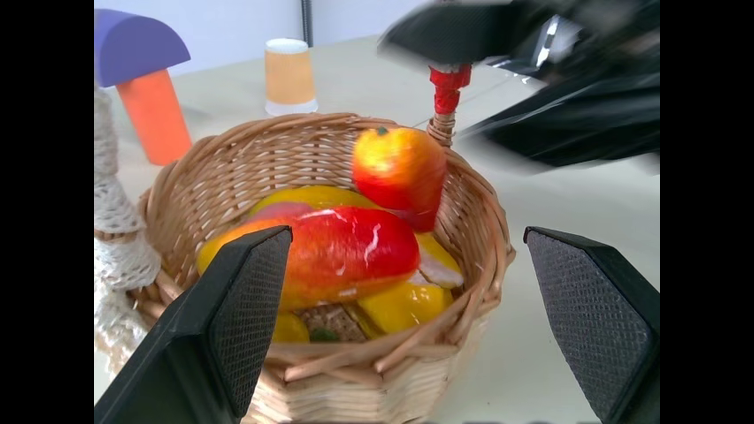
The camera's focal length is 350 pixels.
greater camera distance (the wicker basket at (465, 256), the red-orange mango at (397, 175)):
The wicker basket
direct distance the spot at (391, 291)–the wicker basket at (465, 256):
2.3 inches
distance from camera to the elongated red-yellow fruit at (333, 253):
6.6 inches
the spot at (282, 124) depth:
9.4 inches
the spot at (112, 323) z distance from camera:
5.0 inches
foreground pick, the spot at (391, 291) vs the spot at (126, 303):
The spot at (126, 303)
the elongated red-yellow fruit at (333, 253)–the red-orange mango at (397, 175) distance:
2.0 inches
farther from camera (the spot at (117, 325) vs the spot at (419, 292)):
The spot at (419, 292)
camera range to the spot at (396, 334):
4.9 inches
